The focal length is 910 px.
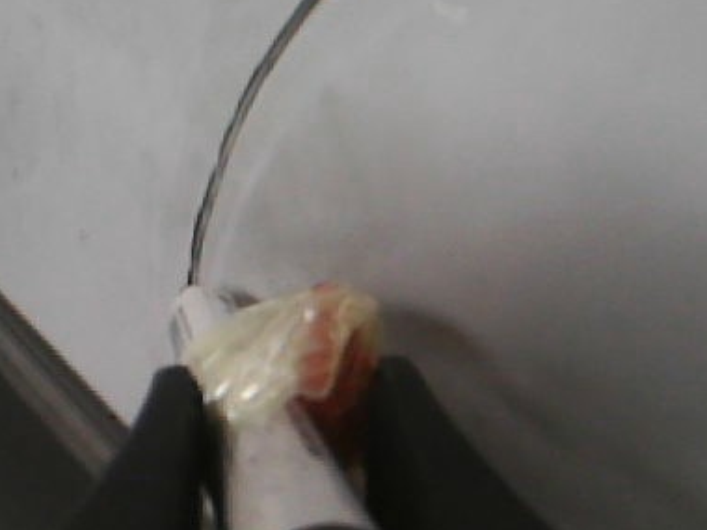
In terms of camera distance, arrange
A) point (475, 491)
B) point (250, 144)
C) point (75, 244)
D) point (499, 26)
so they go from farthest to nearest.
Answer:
point (75, 244) > point (250, 144) > point (499, 26) > point (475, 491)

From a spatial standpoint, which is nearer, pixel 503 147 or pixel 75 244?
pixel 503 147

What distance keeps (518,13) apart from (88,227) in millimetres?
107

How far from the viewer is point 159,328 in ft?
0.633

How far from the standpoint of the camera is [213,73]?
17.5 cm

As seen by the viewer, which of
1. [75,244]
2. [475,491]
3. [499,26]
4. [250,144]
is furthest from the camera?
[75,244]

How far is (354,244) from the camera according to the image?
0.537 ft

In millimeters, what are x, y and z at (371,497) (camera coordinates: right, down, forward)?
(2, 23, 95)

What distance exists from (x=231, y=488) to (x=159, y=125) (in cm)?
10.9

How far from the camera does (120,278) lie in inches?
7.73

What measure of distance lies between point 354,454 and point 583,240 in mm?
60

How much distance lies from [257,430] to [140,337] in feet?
0.337

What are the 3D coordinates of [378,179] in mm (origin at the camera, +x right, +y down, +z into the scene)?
(4, -15, 159)

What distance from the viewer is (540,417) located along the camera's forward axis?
5.87 inches

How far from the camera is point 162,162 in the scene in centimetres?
18.5

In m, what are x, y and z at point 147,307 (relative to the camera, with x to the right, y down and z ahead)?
(-0.044, 0.009, 0.193)

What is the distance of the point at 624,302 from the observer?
0.139m

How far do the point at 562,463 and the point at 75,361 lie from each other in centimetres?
11.4

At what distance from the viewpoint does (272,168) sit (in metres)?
0.172

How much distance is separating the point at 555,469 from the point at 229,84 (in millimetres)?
90

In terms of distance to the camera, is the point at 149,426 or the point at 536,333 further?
the point at 536,333

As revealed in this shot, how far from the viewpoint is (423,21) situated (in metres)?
0.150
